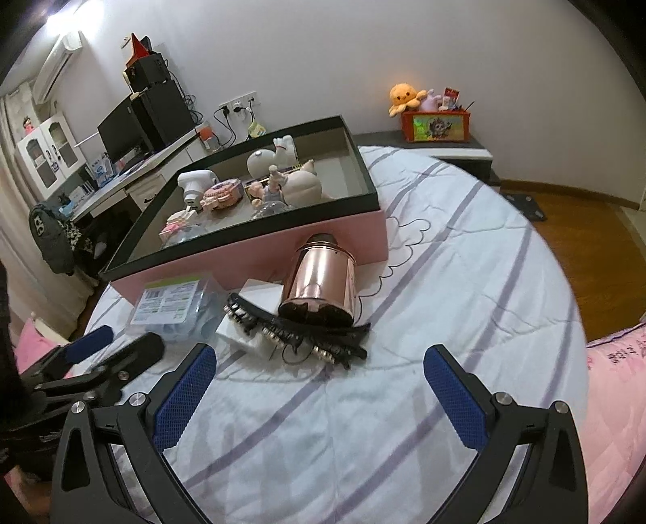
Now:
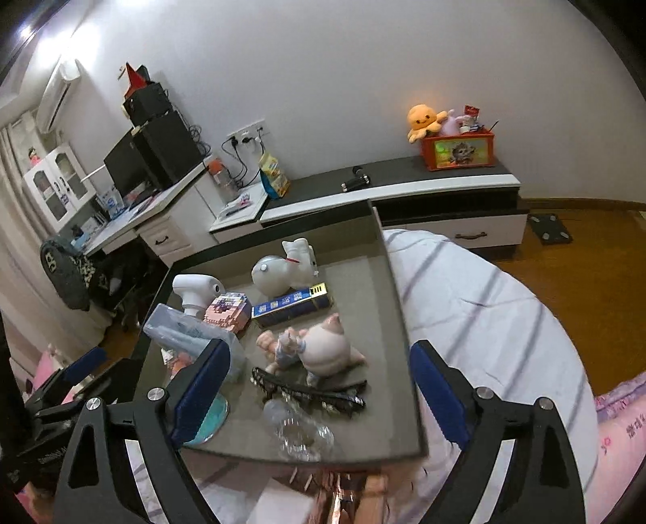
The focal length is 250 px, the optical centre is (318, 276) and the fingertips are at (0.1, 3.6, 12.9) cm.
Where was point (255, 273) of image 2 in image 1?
[250, 158]
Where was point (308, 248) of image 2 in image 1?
[292, 142]
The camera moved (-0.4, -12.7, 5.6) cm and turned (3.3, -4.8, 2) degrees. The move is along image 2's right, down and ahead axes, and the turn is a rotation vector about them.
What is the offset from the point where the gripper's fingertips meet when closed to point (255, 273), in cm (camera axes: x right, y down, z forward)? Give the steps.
In image 1: (250, 158)
Lens distortion: too large to triangulate
Depth by eye ≈ 24.8 cm
Right of the camera ≈ -6.4 cm
Down from the camera ≈ -0.3 cm
From the fingertips = (right, down, depth) − fingertips = (-6.4, -0.3, 24.8) − (0.1, 3.6, 12.9) = (-6.5, -3.9, 11.9) cm
Between the fingers? no
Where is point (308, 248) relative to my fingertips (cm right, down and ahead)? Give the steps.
In image 1: (292, 142)
Lens distortion: too large to triangulate
Depth by eye ≈ 24.4 cm
Right of the camera = (x − centre x) × depth ÷ focal length = (308 − 318) × 24.4 ÷ 250 = -1.0 cm
Down from the camera = (y − centre y) × depth ÷ focal length = (248 − 276) × 24.4 ÷ 250 = -2.7 cm
From the fingertips = (right, down, depth) − fingertips = (-1.0, -2.7, 24.4) − (0.1, 3.6, 12.9) = (-1.1, -6.3, 11.5) cm
Between the fingers? no
